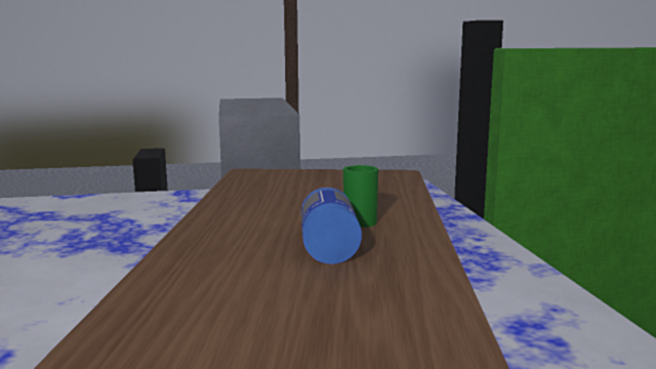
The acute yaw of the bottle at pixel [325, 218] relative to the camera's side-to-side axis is 86°.
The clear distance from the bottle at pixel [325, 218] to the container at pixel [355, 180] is 0.3 in.
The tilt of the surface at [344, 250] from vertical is 0°.
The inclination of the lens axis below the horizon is 14°.
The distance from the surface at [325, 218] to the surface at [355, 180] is 4.0 in.
